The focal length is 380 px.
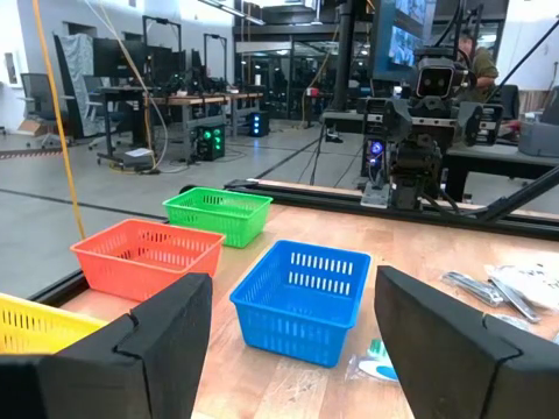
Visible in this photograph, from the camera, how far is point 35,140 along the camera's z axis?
5.123 meters

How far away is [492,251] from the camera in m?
0.607

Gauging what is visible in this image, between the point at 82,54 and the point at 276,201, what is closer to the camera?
the point at 276,201

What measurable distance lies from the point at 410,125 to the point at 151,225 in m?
0.367

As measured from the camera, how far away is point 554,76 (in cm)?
491.1

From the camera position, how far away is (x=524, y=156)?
1068mm

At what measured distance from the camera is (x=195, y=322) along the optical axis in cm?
8.4

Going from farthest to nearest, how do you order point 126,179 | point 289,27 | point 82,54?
point 289,27
point 82,54
point 126,179

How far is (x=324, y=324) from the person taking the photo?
1.021 ft

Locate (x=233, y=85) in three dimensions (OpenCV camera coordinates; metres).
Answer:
(-0.708, -1.887, 5.720)

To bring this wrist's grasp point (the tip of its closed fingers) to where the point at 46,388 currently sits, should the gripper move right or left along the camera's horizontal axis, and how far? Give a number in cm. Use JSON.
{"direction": "left", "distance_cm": 2.6}

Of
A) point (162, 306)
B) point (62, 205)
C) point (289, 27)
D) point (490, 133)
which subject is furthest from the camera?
point (289, 27)

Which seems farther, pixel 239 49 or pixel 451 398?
pixel 239 49

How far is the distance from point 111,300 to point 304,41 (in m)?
5.744

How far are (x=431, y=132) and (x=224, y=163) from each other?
4269 millimetres

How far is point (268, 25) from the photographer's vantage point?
18.386 ft

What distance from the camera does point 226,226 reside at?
564 millimetres

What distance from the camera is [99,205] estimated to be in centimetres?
314.9

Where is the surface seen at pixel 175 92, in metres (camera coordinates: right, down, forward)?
(-1.325, -1.483, 4.713)

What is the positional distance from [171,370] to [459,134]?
1.686 ft

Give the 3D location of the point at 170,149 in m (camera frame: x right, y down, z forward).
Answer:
(-1.444, -0.793, 4.915)

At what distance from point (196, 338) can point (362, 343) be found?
324 mm

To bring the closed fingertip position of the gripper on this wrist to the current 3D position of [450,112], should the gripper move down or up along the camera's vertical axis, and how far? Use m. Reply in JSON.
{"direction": "up", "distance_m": 0.158}

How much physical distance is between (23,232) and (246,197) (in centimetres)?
260.5

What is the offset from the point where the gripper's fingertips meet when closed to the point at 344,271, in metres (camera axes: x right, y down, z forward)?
(0.072, 0.053, 0.338)

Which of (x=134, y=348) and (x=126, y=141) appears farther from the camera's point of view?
(x=126, y=141)

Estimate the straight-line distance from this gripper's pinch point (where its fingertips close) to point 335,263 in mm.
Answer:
348
